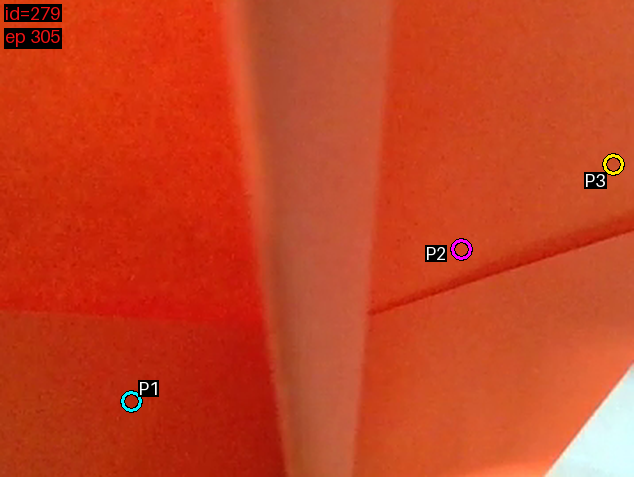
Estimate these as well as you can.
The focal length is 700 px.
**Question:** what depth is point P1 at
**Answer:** 78 mm

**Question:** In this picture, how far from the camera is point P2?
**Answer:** 86 mm

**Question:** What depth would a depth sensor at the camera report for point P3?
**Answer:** 90 mm

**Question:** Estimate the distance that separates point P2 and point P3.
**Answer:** 24 mm

